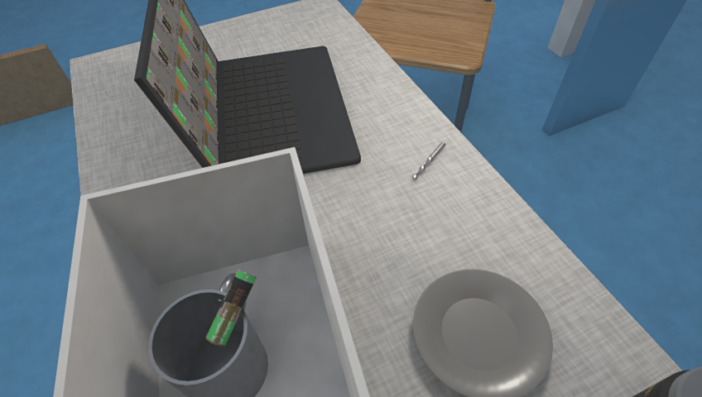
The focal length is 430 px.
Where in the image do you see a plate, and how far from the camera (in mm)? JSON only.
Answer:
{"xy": [483, 334], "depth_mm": 468}

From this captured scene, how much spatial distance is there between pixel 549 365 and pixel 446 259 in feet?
0.52

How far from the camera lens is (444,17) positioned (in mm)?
1381

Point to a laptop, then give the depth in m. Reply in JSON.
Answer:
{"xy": [242, 96], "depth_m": 0.728}

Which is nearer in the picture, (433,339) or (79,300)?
(79,300)

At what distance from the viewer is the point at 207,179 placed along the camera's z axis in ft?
1.36

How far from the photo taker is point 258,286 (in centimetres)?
51.5

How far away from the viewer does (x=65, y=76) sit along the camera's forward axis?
181.2cm

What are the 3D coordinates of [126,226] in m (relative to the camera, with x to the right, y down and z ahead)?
(-0.225, 0.028, 0.430)

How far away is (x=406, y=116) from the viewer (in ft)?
2.30

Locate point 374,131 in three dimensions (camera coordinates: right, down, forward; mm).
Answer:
(37, -105, 680)

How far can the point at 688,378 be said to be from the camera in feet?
1.04

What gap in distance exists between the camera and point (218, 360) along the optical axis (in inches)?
18.01

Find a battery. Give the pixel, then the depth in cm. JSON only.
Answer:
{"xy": [230, 308], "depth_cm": 37.5}

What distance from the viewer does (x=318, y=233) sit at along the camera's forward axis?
358 mm

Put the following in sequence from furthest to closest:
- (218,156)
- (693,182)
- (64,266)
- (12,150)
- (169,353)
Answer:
1. (12,150)
2. (693,182)
3. (64,266)
4. (218,156)
5. (169,353)

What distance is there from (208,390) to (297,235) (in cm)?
20.5

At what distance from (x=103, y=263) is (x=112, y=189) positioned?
0.07m

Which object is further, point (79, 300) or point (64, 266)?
point (64, 266)

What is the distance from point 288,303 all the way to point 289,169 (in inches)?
6.46
